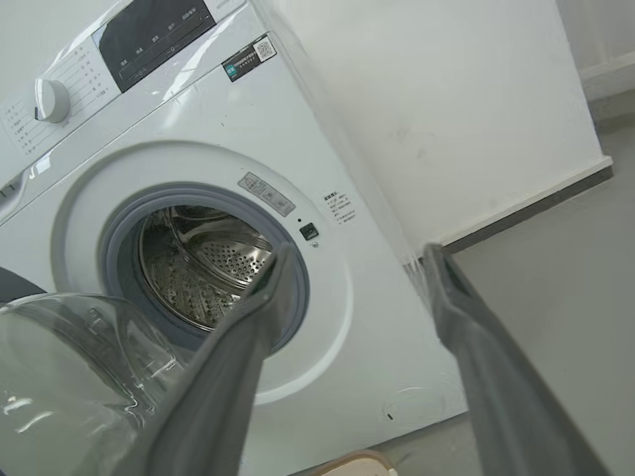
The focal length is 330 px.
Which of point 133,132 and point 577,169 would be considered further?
point 577,169

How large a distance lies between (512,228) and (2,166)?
121.4 centimetres

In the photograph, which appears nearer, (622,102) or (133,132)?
(133,132)

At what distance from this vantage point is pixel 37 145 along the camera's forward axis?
49.3 cm

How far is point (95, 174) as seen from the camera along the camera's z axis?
0.504 m

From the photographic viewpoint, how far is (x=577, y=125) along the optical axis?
2.876 ft

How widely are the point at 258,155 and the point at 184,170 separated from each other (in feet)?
0.387

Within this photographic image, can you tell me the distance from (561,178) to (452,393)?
2.594 feet

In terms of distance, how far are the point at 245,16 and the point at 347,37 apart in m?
0.595

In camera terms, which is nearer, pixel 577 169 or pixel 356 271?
pixel 356 271

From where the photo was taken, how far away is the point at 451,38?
0.839 m

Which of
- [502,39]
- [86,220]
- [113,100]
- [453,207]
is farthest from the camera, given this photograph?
[453,207]

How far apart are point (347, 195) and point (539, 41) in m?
0.811

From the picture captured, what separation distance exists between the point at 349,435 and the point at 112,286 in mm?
515

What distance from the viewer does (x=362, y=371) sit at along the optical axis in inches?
22.66

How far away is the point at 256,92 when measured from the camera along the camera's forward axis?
0.415 meters

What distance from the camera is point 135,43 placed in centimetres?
42.1

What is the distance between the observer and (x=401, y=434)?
633 millimetres

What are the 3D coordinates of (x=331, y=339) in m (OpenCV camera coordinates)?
(0.025, 0.176, 0.573)

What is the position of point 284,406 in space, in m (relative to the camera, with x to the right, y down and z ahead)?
(-0.063, 0.320, 0.631)

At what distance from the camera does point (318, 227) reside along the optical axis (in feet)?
1.615

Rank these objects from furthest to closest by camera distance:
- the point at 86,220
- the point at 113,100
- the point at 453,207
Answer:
the point at 453,207 > the point at 86,220 > the point at 113,100

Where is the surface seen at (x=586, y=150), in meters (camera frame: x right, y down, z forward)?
(0.813, -0.267, 0.901)
